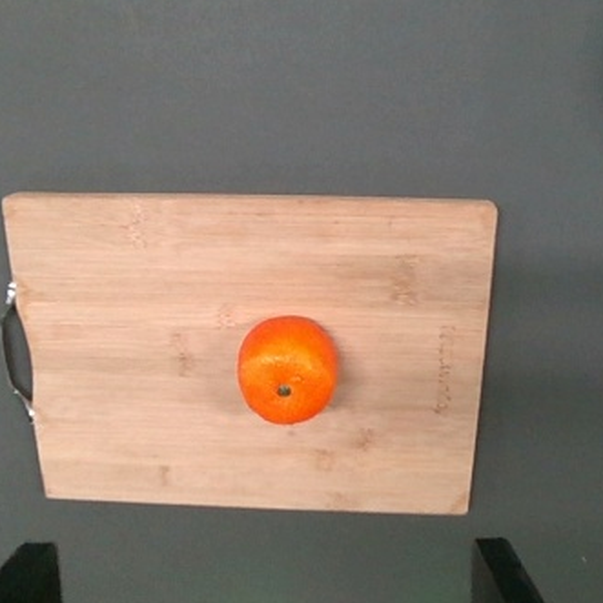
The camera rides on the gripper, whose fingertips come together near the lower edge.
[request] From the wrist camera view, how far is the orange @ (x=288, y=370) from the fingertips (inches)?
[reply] 11.1
